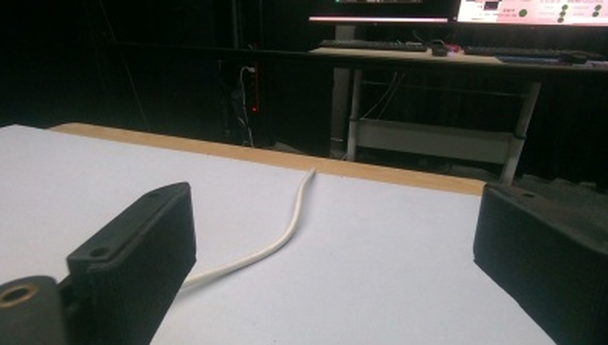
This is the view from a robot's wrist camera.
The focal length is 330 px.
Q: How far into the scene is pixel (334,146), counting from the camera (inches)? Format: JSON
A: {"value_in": 87.4}
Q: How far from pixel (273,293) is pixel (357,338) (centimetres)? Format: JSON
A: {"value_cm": 6.9}
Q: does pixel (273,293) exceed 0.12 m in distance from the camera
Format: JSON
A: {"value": true}
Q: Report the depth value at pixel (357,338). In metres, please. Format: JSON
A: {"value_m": 0.216}
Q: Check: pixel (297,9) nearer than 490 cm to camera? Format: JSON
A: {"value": true}
